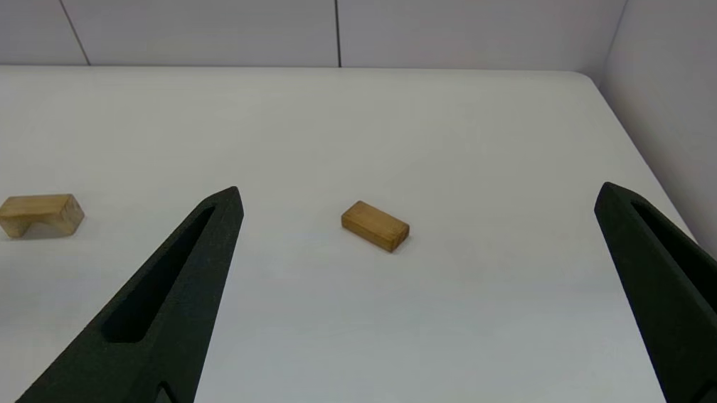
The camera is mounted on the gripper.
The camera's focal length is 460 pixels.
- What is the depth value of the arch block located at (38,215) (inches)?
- Approximately 16.1 in.
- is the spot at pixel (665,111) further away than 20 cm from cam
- yes
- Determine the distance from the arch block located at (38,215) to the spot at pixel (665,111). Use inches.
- approx 24.4 in
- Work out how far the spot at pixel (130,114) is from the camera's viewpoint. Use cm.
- Its depth is about 60.2 cm.
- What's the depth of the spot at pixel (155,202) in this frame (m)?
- 0.455 m.
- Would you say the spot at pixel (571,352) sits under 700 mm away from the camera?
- yes
